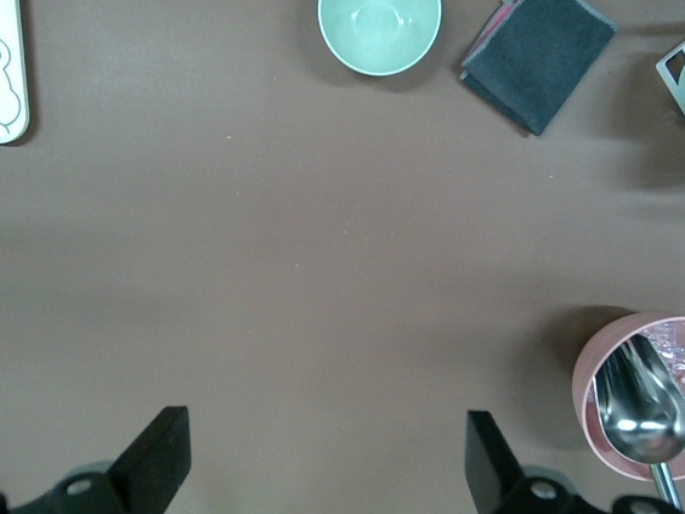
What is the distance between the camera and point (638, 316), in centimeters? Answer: I'd estimate 52.1 centimeters.
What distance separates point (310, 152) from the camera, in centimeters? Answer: 53.5 centimeters, roughly.
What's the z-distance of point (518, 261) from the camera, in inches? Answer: 22.0 inches from the camera.
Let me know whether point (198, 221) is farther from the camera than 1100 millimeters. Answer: no
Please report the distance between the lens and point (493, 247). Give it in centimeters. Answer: 55.6 centimeters from the camera.
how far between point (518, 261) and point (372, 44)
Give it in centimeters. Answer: It comes to 30.1 centimeters.
